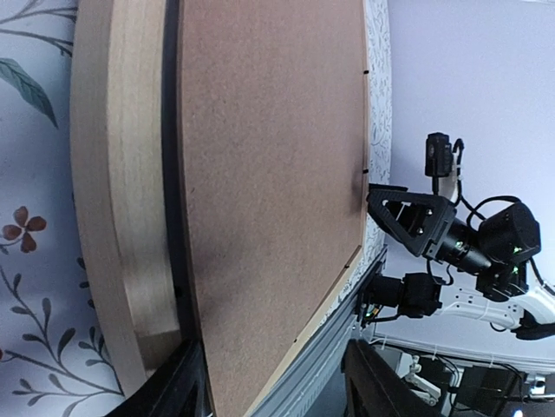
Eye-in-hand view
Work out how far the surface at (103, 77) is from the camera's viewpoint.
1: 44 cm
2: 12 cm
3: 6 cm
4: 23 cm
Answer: 3
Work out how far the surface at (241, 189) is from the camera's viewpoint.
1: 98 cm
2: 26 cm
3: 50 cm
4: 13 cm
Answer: 4
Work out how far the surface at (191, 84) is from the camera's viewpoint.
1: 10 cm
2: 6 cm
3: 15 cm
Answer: 1
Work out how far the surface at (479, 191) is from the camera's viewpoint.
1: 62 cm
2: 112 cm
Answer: 1
